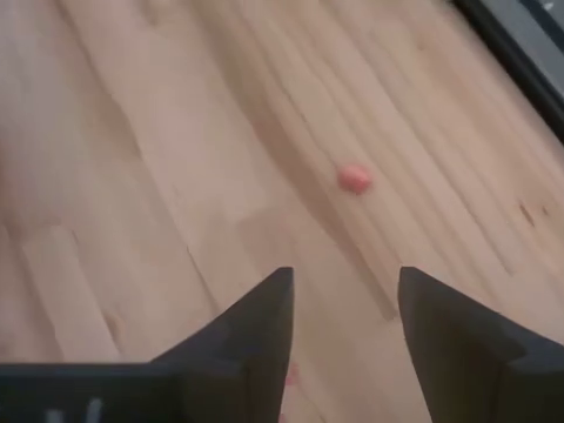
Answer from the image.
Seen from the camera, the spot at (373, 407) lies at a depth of 32.4 cm.
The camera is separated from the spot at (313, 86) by 41.1 cm.
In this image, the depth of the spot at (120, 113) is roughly 40.7 cm.
